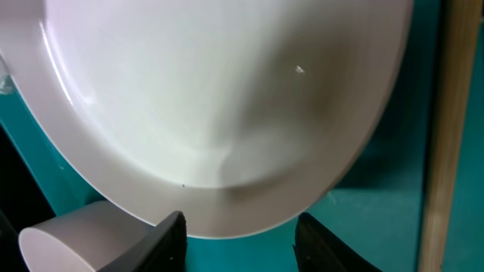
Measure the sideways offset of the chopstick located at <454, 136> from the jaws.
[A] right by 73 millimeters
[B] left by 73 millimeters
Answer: [A] right by 73 millimeters
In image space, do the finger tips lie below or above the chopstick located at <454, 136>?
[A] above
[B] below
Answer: [B] below
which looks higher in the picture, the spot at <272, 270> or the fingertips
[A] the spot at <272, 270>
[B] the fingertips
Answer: [B] the fingertips
